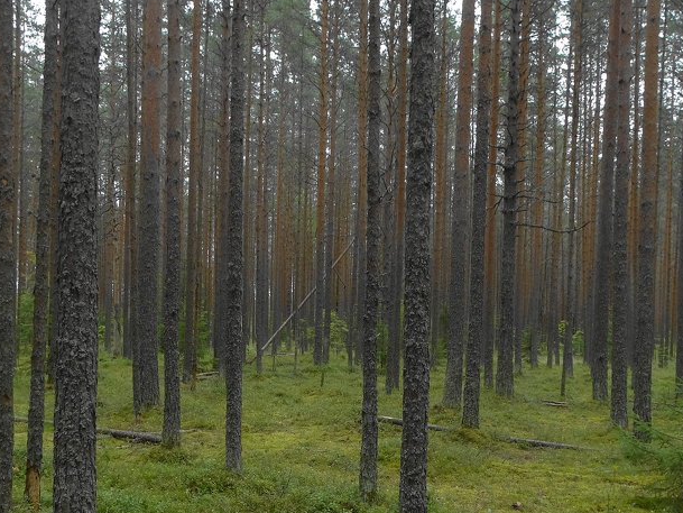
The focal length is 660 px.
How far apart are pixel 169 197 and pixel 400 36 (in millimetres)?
11802

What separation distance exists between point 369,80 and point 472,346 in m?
7.48

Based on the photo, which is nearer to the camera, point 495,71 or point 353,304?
point 495,71

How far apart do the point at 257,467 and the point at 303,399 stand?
8.63 m

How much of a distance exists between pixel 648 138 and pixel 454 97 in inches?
708

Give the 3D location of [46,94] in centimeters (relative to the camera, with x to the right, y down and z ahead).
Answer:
(-418, -226, 936)

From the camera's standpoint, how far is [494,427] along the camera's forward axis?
15.9 meters

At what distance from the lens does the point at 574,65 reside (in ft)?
92.8

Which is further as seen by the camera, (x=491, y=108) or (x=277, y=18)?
(x=277, y=18)

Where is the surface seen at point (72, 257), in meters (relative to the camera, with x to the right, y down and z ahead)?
(-2.33, 0.02, 5.58)

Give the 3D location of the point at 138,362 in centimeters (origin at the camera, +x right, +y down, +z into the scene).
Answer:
(-505, 263, 1592)

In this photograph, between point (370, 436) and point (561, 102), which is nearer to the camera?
point (370, 436)

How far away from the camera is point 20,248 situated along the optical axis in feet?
98.3

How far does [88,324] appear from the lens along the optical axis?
5646 millimetres

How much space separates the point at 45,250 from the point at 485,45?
11.4 meters

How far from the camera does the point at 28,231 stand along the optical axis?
117 feet

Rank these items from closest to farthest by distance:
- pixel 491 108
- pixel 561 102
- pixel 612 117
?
1. pixel 612 117
2. pixel 491 108
3. pixel 561 102

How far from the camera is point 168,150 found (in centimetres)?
1361

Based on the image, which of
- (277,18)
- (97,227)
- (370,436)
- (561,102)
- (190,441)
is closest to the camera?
(97,227)

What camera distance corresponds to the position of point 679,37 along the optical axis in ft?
99.9

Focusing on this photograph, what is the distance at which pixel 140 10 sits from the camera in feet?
81.3

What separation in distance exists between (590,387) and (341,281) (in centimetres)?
1181

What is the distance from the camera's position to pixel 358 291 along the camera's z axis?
2881 cm
